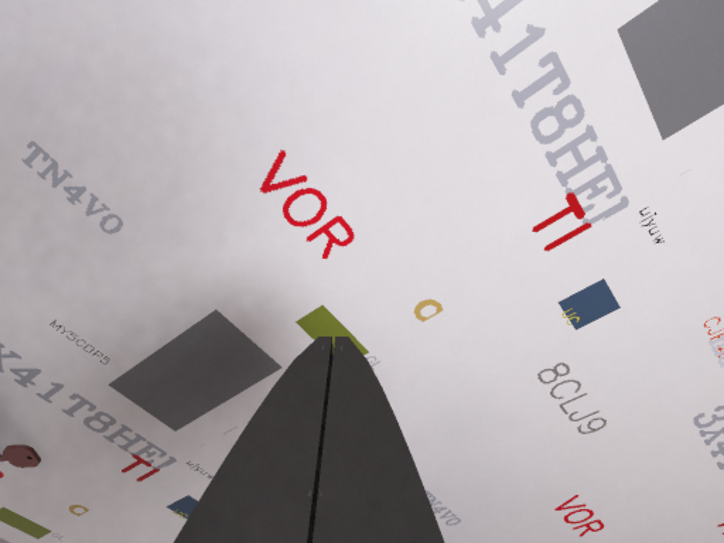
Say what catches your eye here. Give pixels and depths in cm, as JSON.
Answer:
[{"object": "key", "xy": [20, 456], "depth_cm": 34.9}]

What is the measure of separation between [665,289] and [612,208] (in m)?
0.068

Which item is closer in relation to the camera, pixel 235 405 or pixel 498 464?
pixel 235 405

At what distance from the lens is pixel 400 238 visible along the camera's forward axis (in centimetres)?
25.0

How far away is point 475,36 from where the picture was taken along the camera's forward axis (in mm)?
198

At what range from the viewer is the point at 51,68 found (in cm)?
20.7

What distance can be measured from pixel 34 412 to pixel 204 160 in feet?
0.798

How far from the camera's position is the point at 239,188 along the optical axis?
236 mm

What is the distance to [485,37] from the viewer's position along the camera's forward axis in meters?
0.198

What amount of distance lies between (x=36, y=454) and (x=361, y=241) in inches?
12.32

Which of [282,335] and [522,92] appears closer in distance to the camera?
[522,92]

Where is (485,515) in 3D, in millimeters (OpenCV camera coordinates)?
(106, 209, 390)

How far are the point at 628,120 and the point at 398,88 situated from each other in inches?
4.38

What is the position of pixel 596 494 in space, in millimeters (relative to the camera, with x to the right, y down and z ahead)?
(192, 183, 372)

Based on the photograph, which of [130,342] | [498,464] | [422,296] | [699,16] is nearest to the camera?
[699,16]

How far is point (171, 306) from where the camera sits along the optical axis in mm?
276

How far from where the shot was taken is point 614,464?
13.84 inches

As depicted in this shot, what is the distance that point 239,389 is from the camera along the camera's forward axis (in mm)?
313
